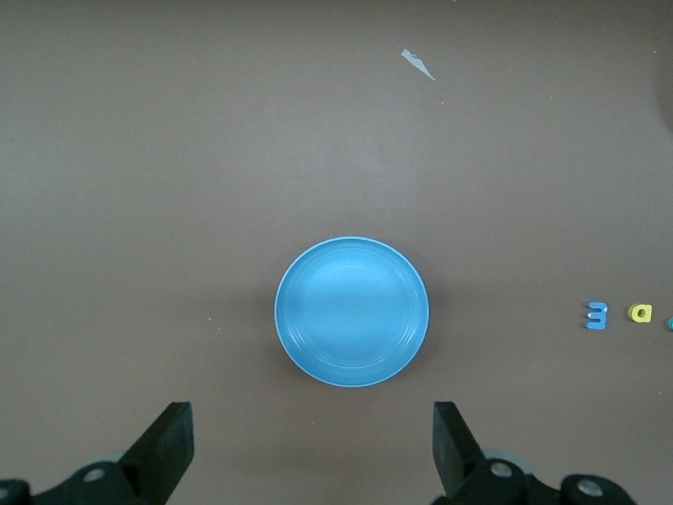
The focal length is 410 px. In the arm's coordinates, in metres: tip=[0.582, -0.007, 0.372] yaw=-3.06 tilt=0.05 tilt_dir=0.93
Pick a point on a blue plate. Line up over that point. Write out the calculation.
Blue plate: pixel (351, 299)
Going straight down, the gripper lands at: (342, 267)
Error right in the image ≈ 0.012 m
Error up in the image ≈ -0.042 m
Image right, in the arm's axes = (cos(yaw), sin(yaw)) = (cos(-3.06), sin(-3.06)) = (-0.997, -0.082)
Image up, in the arm's axes = (-sin(yaw), cos(yaw)) = (0.082, -0.997)
Move = error right × image right + error up × image up = 0.012 × (-0.997, -0.082) + (-0.042) × (0.082, -0.997) = (-0.015, 0.041) m
Target = tip + move = (0.582, -0.007) + (-0.015, 0.041) = (0.567, 0.034) m
Length of the move = √((-0.015)² + 0.041²) = 0.044 m
Lined up already (within 0.02 m)? 0.044 ≥ 0.02, so no
